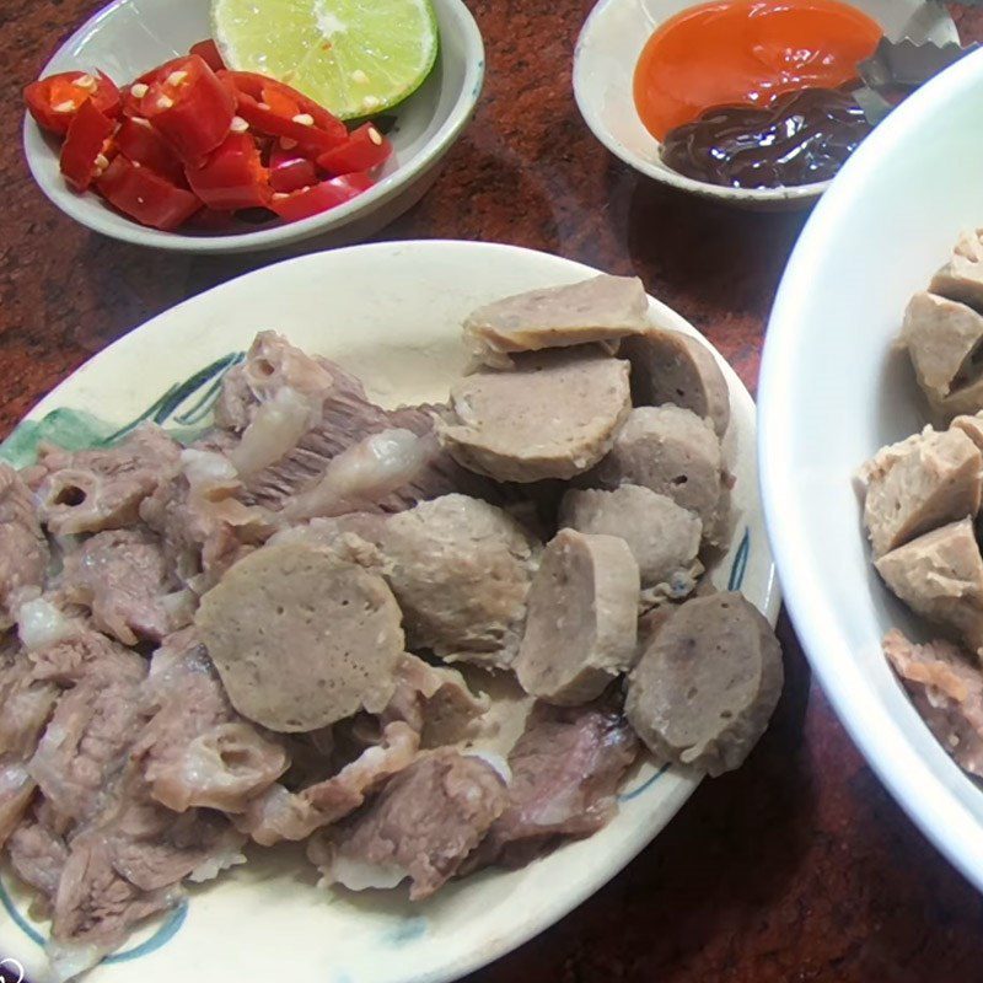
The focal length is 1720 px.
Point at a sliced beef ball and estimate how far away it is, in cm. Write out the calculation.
Pixel: (301, 637)
Edges: (200, 607), (395, 666)
Span in pixels = √((395 - 200)² + (666 - 607)²) = 204 px
Physical span ≈ 3.6 cm
Depth = focal length × physical span / span in pixels = 1720 × 3.6 / 204 = 30.4 cm
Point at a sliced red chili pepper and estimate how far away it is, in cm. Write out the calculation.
Pixel: (284, 112)
Edges: (219, 75), (339, 143)
Span in pixels = √((339 - 219)² + (143 - 75)²) = 138 px
Physical span ≈ 3.3 cm
Depth = focal length × physical span / span in pixels = 1720 × 3.3 / 138 = 41.1 cm
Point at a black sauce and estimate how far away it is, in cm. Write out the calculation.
Pixel: (771, 140)
Edges: (662, 157), (869, 123)
Span in pixels = √((869 - 662)² + (157 - 123)²) = 210 px
Physical span ≈ 4.7 cm
Depth = focal length × physical span / span in pixels = 1720 × 4.7 / 210 = 38.5 cm
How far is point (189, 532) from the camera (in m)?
0.323
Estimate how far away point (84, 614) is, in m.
0.327
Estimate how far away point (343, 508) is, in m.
0.326
